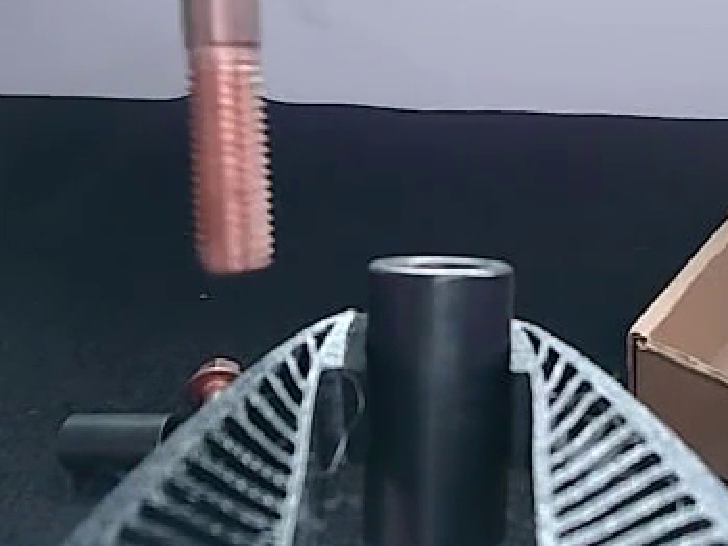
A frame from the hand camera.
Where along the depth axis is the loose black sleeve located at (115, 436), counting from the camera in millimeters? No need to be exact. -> 313 mm
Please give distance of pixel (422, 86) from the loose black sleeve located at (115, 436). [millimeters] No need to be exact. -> 262 mm
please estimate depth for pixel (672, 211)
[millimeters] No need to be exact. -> 385 mm
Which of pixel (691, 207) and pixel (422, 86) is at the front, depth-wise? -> pixel (691, 207)
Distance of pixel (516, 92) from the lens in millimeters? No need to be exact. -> 480 mm
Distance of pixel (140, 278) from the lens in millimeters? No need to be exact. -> 410 mm
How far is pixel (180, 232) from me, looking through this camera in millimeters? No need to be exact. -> 435 mm
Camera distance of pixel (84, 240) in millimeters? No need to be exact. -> 445 mm
